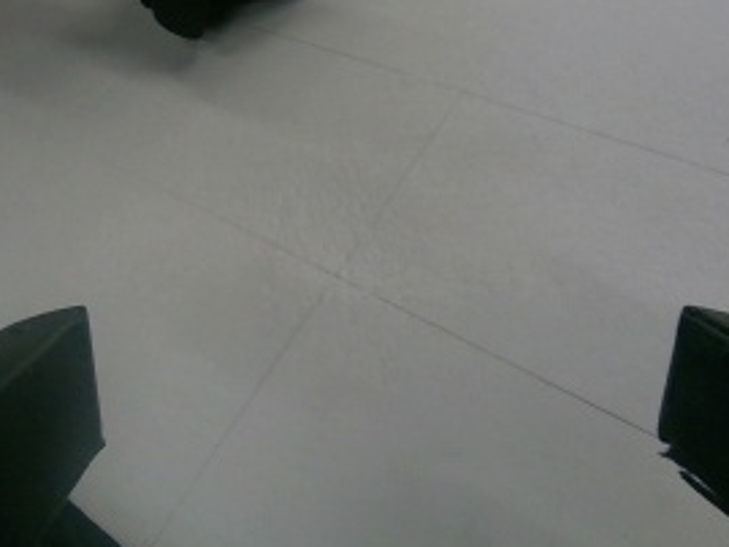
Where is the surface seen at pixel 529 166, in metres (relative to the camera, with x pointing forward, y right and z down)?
(0.216, 0.058, -0.038)

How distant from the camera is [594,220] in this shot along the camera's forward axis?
0.20m

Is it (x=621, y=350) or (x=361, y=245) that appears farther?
(x=361, y=245)

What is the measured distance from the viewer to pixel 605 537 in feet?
0.51

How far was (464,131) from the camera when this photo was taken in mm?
227

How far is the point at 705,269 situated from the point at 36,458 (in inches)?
7.42

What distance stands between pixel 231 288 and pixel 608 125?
14.7 centimetres

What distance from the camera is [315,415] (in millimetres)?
184

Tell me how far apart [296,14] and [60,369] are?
23.6cm

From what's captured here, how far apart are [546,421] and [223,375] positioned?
0.10m

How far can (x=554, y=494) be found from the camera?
0.535ft

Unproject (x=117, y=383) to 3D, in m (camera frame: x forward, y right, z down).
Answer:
(0.199, -0.086, 0.038)

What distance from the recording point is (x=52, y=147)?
0.850 feet

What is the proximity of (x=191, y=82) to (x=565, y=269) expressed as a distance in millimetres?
180

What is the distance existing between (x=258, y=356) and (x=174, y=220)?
0.231ft

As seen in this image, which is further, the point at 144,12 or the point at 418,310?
the point at 144,12

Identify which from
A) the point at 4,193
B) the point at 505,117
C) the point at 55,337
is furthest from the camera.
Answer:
the point at 4,193

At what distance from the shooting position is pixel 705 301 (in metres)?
0.18

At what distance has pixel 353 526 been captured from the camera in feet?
0.55

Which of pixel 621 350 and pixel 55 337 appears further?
pixel 621 350

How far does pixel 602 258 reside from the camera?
0.20 m

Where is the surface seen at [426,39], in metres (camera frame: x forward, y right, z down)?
(0.253, 0.026, -0.099)

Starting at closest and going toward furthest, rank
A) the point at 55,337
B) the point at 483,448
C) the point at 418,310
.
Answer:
the point at 55,337 → the point at 483,448 → the point at 418,310
